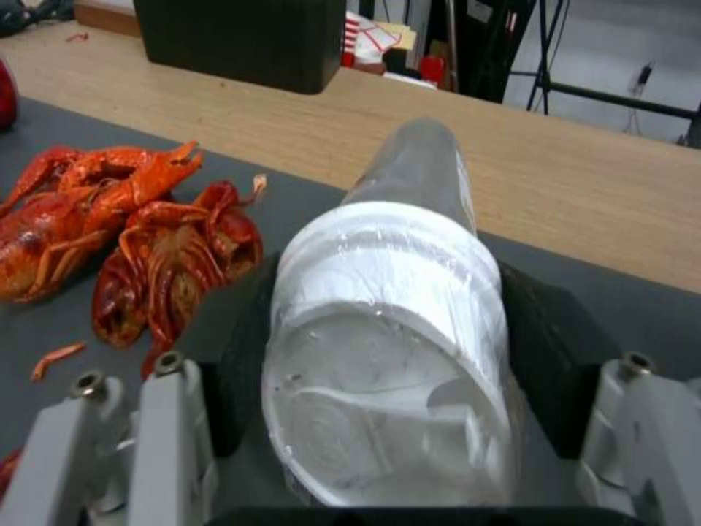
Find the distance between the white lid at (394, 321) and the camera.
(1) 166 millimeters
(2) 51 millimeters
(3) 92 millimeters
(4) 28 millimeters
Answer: 3
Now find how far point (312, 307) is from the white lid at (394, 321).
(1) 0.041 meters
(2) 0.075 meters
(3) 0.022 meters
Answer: 3
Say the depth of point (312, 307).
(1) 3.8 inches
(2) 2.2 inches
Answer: 1
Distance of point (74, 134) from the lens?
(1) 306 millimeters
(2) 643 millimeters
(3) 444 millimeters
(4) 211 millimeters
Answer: 1
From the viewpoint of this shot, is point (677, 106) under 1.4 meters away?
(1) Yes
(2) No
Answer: 2
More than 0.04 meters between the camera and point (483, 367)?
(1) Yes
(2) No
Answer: 1
